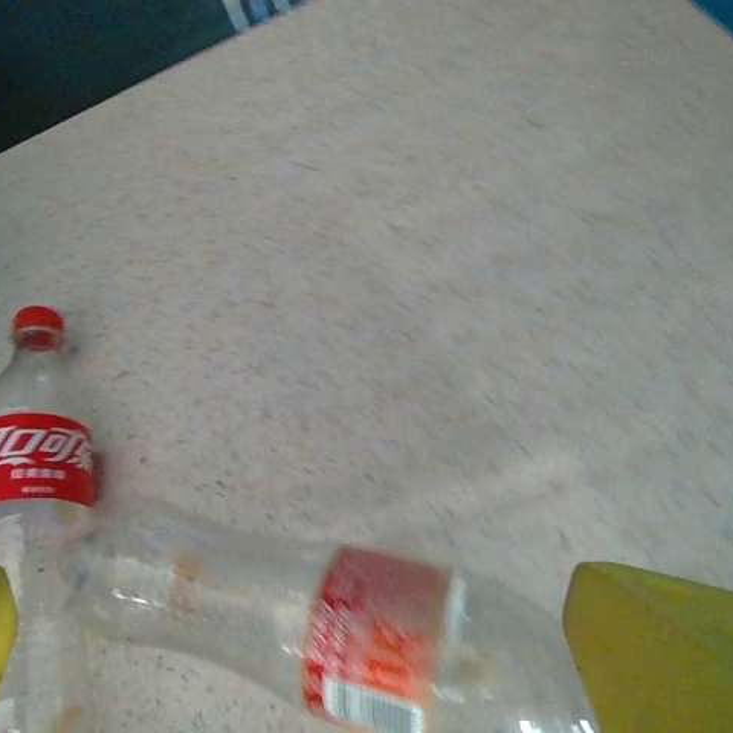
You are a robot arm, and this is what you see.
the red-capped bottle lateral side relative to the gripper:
left
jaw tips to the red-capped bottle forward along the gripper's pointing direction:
15.8 cm
